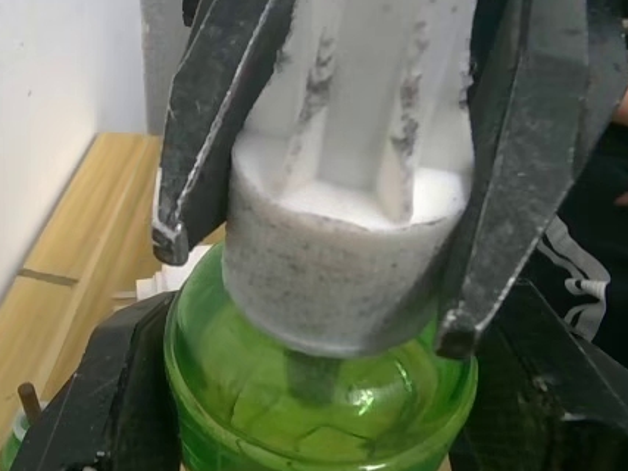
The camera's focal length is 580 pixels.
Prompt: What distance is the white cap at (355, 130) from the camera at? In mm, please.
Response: 57 millimeters

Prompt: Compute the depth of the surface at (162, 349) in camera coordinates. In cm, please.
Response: 7.7 centimeters

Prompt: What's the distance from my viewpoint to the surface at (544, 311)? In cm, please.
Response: 7.4 centimeters

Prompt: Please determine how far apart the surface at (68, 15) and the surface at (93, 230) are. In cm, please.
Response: 19.2 centimeters

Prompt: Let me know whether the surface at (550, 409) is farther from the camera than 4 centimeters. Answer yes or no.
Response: yes

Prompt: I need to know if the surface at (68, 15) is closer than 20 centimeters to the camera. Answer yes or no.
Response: no

